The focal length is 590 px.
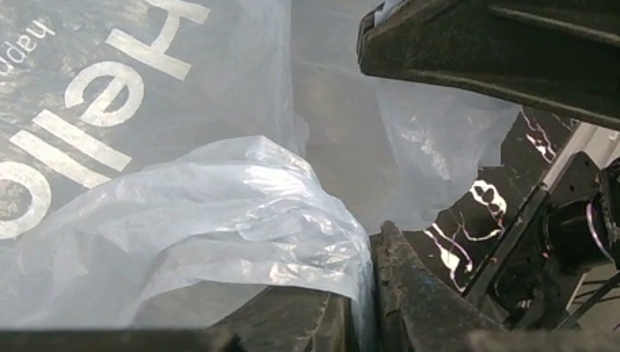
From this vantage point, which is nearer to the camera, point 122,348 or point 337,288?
point 122,348

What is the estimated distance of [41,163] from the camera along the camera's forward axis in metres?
0.323

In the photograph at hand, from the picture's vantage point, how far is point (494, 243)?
19.48 inches

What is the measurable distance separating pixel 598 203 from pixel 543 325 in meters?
0.114

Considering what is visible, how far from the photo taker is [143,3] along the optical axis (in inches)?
14.36

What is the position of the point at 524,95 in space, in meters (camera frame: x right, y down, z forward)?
(0.059, -0.022, 0.156)

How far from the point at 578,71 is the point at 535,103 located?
0.015 metres

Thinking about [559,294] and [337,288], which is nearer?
[337,288]

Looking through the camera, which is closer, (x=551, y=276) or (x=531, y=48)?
(x=531, y=48)

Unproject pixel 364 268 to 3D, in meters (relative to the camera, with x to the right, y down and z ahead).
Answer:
(0.010, 0.017, 0.107)

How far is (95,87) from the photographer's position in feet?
1.131

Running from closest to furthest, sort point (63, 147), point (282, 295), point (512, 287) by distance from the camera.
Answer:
point (282, 295) < point (63, 147) < point (512, 287)

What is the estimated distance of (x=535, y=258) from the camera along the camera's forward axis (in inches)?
19.66

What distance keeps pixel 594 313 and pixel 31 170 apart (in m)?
0.465

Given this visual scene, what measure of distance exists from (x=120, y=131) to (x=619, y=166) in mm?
354

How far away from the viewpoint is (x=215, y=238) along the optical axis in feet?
0.362

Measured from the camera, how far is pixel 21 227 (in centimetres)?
30.9

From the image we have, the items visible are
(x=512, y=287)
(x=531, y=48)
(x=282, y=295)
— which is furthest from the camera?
(x=512, y=287)

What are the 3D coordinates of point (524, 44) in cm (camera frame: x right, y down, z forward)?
(5.7, -3.5, 14.9)

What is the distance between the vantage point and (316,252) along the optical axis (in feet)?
0.353

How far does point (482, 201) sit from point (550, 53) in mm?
368

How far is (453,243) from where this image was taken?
477 mm

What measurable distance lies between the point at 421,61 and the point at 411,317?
88mm
